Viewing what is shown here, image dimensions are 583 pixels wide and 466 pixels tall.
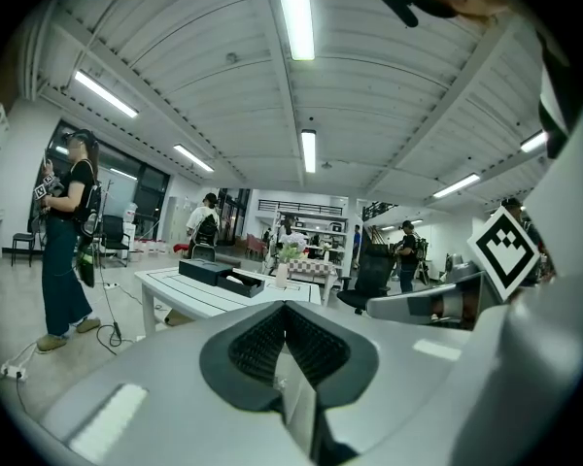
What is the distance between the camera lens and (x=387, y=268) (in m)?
1.737

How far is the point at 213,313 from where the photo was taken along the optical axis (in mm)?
380

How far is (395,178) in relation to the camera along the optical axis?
307.2cm

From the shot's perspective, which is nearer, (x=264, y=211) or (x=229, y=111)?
(x=229, y=111)

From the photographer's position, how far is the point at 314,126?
2.050m

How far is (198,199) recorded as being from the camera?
4.536 m

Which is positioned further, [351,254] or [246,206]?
[246,206]

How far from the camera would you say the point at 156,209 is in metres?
3.443

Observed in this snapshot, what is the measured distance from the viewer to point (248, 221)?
5276 millimetres

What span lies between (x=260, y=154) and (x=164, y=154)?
2.870m

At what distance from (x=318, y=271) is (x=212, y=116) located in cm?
314.5

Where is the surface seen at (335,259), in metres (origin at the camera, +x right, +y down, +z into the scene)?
(1.257, 0.760, 4.039)

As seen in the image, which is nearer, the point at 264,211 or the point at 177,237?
the point at 177,237

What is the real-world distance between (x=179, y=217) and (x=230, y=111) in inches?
131.87

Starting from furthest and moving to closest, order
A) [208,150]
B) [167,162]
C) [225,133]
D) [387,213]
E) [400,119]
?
1. [387,213]
2. [167,162]
3. [208,150]
4. [225,133]
5. [400,119]

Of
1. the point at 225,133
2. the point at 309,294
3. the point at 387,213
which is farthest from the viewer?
the point at 387,213

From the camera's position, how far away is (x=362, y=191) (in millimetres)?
4045

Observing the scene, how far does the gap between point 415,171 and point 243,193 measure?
5369 mm

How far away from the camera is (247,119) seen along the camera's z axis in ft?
6.593

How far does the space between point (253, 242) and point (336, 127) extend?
4.430m

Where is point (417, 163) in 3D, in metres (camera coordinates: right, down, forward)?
(2.573, -1.410, 2.297)

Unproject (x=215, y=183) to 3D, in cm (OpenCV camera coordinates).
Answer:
(-261.6, -169.5, 454.3)

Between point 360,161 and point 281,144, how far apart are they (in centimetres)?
167.9
